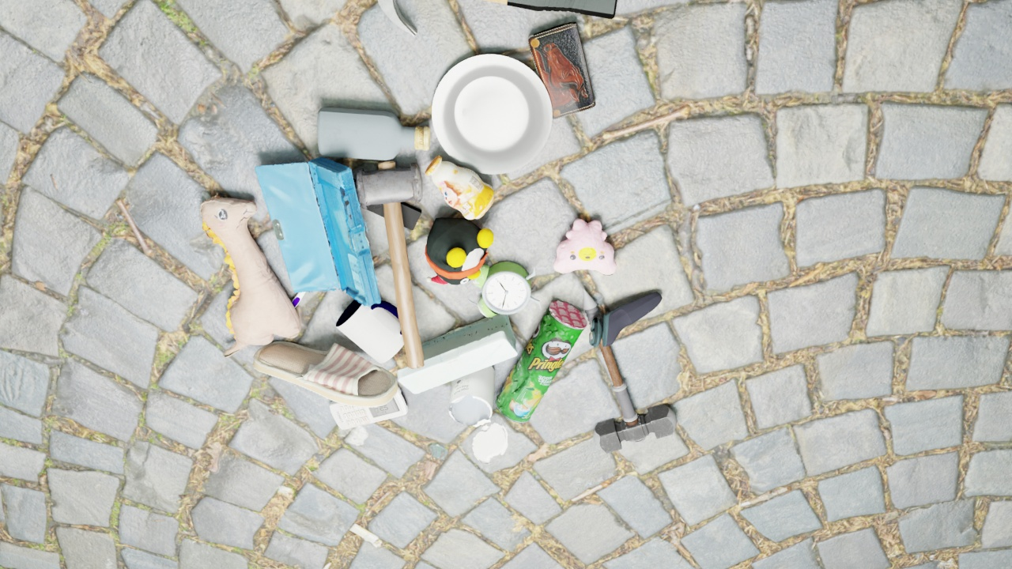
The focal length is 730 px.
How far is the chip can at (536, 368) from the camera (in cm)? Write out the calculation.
Edges: (574, 306), (508, 418)
True size parallel to the image plane ~ 22.3 cm
Apparent size = sqrt((574 - 508)**2 + (418 - 306)**2) = 130 px
Distance from the camera = focal length * true size / apparent size = 730 * 22.3 / 130 = 125.2 cm
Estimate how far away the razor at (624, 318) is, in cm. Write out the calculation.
Edges: (592, 345), (657, 290)
True size parallel to the image plane ~ 14.1 cm
Apparent size = sqrt((657 - 592)**2 + (345 - 290)**2) = 85 px
Distance from the camera = focal length * true size / apparent size = 730 * 14.1 / 85 = 121.1 cm
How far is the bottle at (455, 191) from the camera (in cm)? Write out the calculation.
Edges: (430, 163), (488, 209)
True size parallel to the image plane ~ 11.4 cm
Apparent size = sqrt((488 - 430)**2 + (209 - 163)**2) = 74 px
Distance from the camera = focal length * true size / apparent size = 730 * 11.4 / 74 = 112.5 cm
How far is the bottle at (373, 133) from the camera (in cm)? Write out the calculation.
Edges: (317, 132), (429, 140)
True size parallel to the image plane ~ 16.7 cm
Apparent size = sqrt((429 - 317)**2 + (140 - 132)**2) = 112 px
Distance from the camera = focal length * true size / apparent size = 730 * 16.7 / 112 = 108.8 cm
